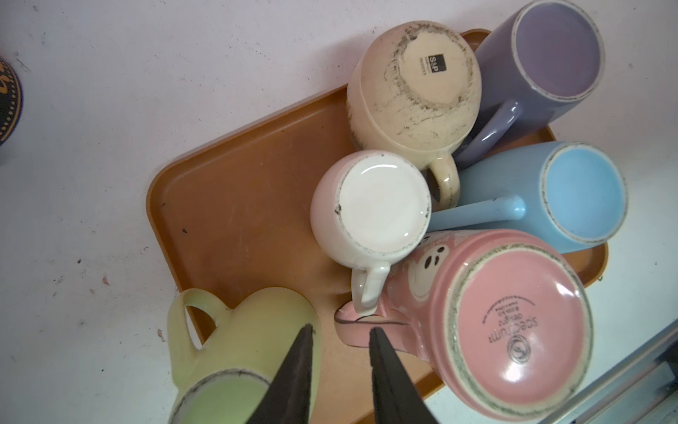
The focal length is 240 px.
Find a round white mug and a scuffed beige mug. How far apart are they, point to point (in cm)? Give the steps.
Round white mug: at (377, 209), depth ~ 12.8 cm
Scuffed beige mug: at (414, 84), depth ~ 15.1 cm
Offset in the image plane ~ 7.9 cm
Depth offset = 15.1 - 12.8 = 2.3 cm
Total distance = sqrt(offset in the image plane**2 + depth offset**2) = sqrt(7.9**2 + 2.3**2) = 8.2 cm
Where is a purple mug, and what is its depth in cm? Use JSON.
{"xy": [551, 54], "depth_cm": 16.6}
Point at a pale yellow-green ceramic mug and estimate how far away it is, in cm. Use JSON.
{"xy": [249, 330], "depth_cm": 13.7}
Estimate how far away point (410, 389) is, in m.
0.064
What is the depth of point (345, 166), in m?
0.129
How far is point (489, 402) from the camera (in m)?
0.109
